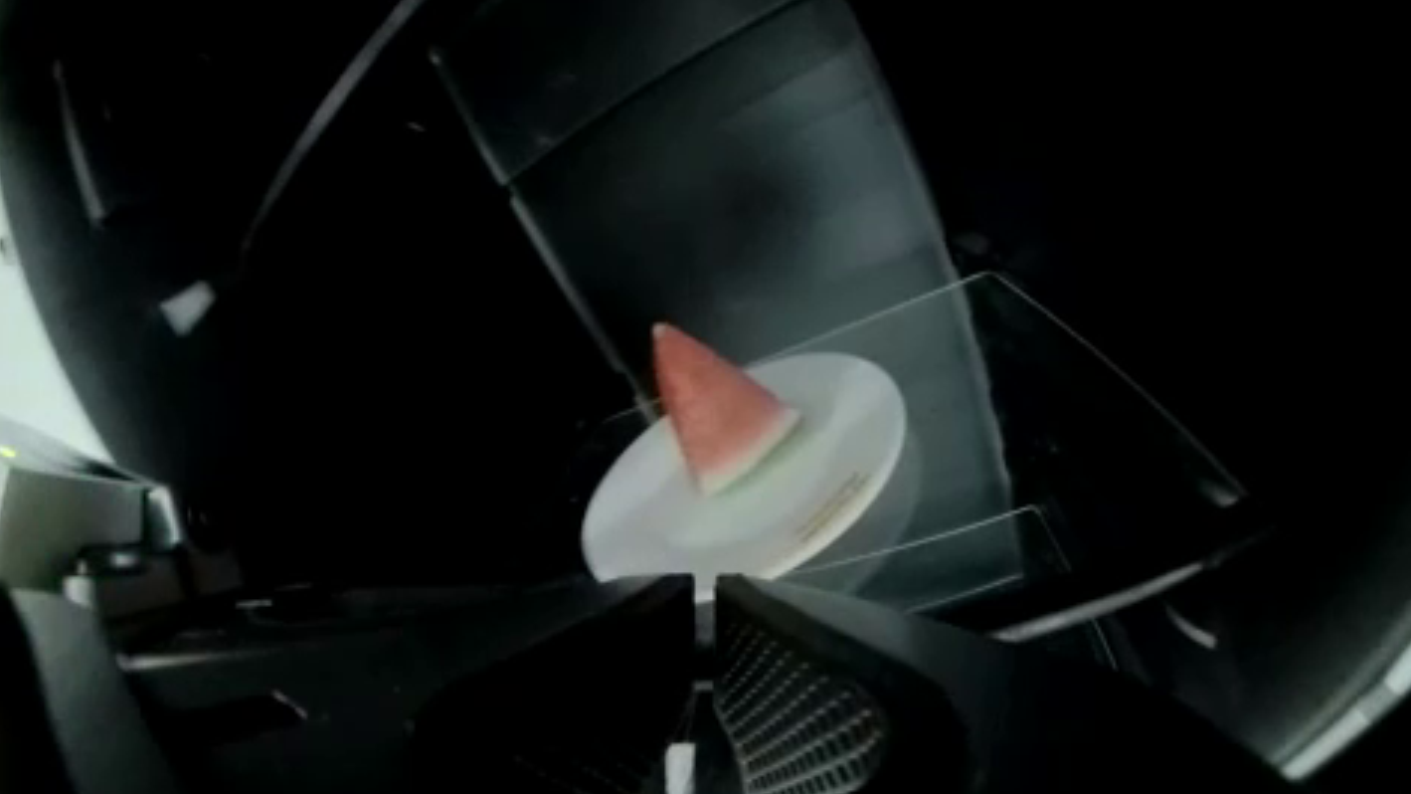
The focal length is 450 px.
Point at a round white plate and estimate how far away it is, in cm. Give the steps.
Pixel: (648, 523)
Edge pixels: (596, 572), (898, 392)
Span in the image = √((898 − 596)² + (572 − 392)²) = 352 px
True span ≈ 14.7 cm
Depth = focal length × true span / span in the image = 450 × 14.7 / 352 = 18.8 cm
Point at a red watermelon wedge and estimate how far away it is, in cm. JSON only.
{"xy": [729, 422], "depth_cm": 19.1}
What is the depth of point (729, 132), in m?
0.295
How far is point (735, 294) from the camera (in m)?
0.346
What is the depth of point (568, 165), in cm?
32.3
